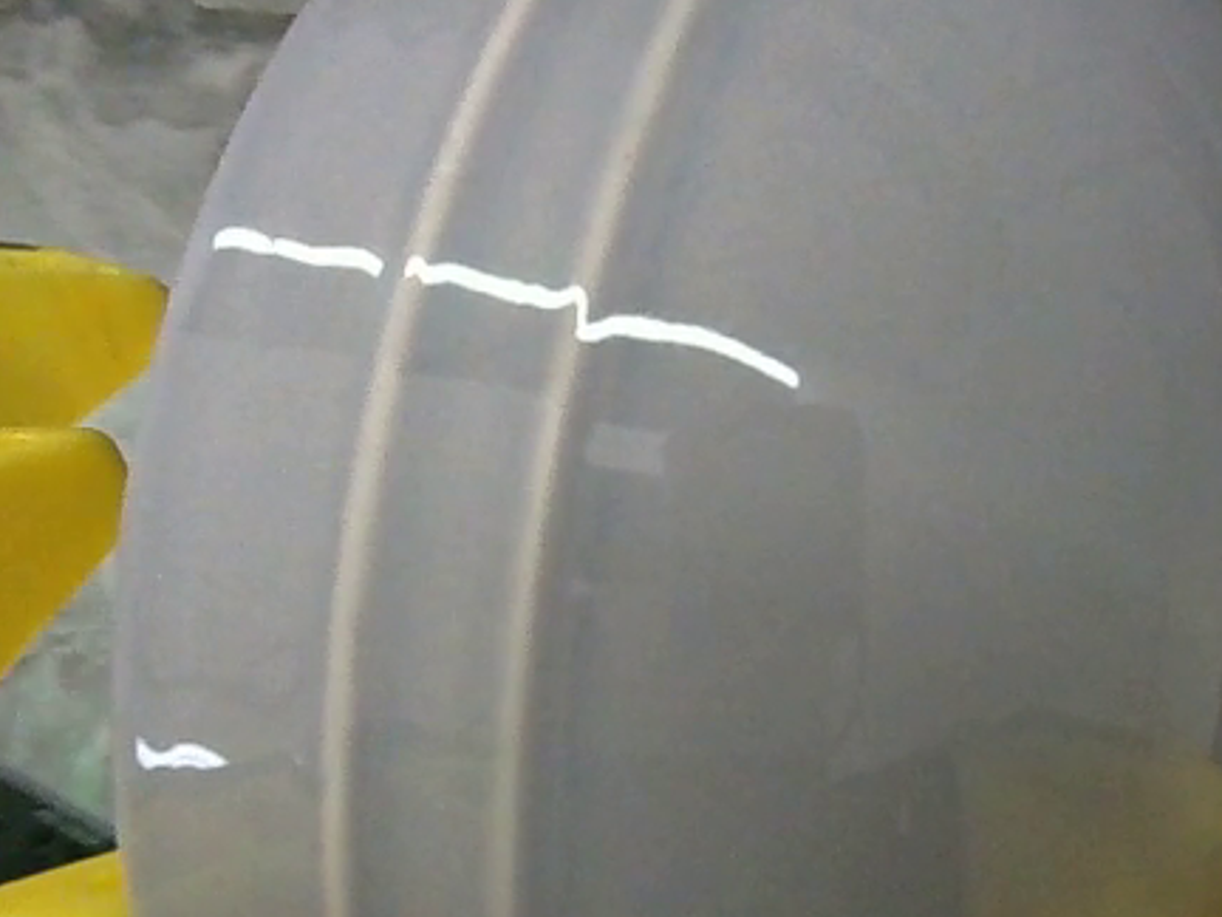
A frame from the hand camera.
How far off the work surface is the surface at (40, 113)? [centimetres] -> Around 0.0 cm.
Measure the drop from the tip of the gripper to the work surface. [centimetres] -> Around 19.0 cm.
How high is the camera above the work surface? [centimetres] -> Around 27.2 cm.
